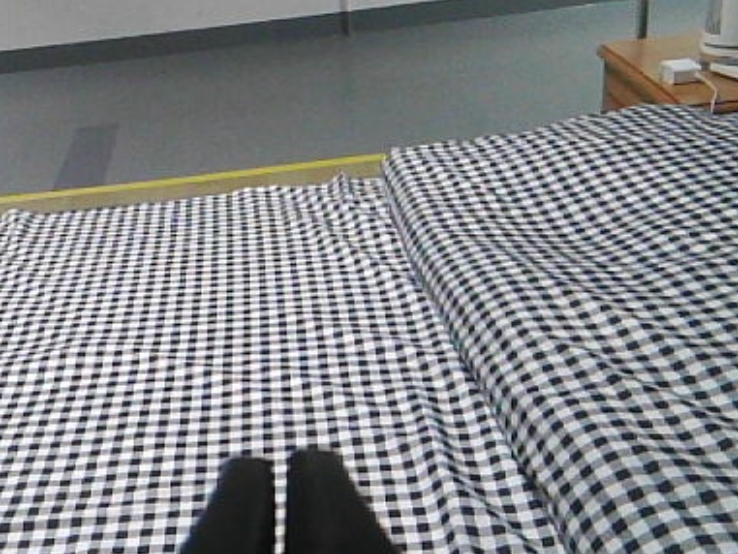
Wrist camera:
how far between the point at (328, 190) and the point at (283, 254)
Answer in cm. No need to be exact. Say it as you would aloud.
Twenty-two centimetres.
What distance separates the point at (283, 254) from the camera in cm? No need to be exact. Say it as you would aloud.
One hundred twenty-six centimetres.
Give me the depth of the point at (229, 146). Answer in cm. No need to be exact. Say it as you would aloud.
Three hundred twenty-one centimetres.
